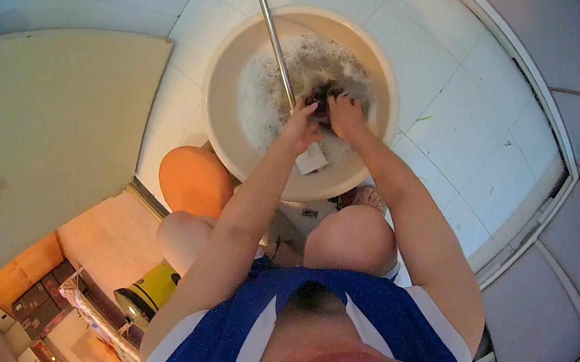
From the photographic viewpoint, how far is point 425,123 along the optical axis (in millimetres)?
604

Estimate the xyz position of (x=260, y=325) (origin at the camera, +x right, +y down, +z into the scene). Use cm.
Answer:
(-3.1, 15.2, 20.5)

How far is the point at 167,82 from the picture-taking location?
0.778 m

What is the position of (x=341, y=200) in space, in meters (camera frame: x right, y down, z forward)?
(0.168, 0.066, 0.743)

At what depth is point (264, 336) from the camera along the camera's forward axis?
0.628 feet

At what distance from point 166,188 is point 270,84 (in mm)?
486

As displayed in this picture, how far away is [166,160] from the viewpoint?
69.9cm

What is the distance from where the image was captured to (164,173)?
704mm

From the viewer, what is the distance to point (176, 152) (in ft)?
2.237

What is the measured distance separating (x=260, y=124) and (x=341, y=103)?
0.832 feet

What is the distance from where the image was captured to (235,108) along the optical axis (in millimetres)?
706

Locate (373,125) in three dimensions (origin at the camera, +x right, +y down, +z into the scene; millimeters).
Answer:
(225, -148, 583)

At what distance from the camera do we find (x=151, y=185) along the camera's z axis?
3.429 feet

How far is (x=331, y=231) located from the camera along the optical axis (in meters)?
0.348

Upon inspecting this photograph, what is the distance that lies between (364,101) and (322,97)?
0.120 metres
